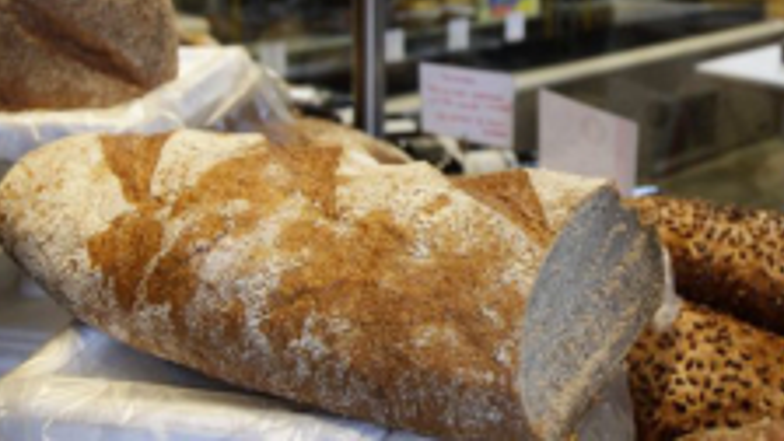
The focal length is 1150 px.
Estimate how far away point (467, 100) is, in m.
1.40
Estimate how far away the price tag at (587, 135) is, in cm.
117.1
